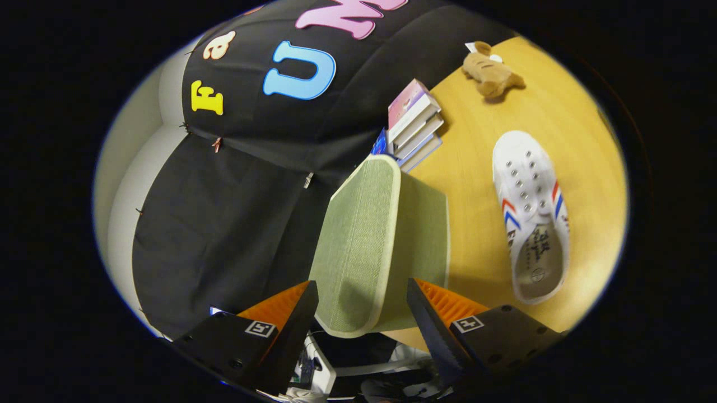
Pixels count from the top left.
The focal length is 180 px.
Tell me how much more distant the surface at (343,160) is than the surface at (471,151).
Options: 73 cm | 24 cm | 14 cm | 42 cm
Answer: 73 cm
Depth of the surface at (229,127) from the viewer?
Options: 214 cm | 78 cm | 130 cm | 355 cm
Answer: 78 cm
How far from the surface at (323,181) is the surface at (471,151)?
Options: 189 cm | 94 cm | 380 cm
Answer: 94 cm
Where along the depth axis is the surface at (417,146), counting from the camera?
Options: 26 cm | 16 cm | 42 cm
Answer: 42 cm
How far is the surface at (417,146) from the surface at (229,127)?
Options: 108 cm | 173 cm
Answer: 108 cm
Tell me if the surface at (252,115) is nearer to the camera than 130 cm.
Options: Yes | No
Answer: Yes
